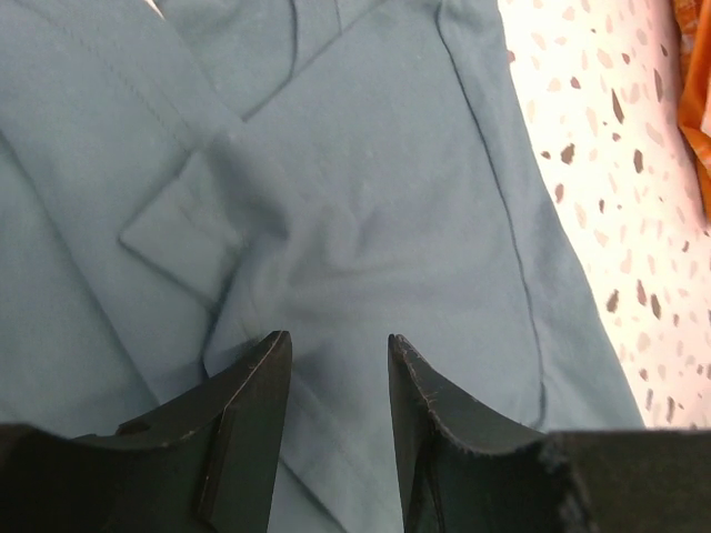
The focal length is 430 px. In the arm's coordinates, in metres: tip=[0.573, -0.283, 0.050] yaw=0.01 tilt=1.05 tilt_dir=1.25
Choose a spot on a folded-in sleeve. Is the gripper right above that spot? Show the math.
Folded-in sleeve: pixel (183, 227)
Spot straight below the gripper: (304, 338)
Offset right in the image ≈ -0.049 m
Offset up in the image ≈ 0.038 m
Image right, in the arm's axes = (cos(yaw), sin(yaw)) = (cos(0.01), sin(0.01)) = (1.000, 0.010)
Image up, in the arm's axes = (-sin(yaw), cos(yaw)) = (-0.010, 1.000)
Move = offset right × image right + offset up × image up = -0.049 × (1.000, 0.010) + 0.038 × (-0.010, 1.000) = (-0.049, 0.038) m
Target = tip + move = (0.573, -0.283) + (-0.049, 0.038) = (0.524, -0.245) m
Length of the move = √((-0.049)² + 0.038²) = 0.062 m
Lined up (within 0.02 m)? 0.062 ≥ 0.02, so no
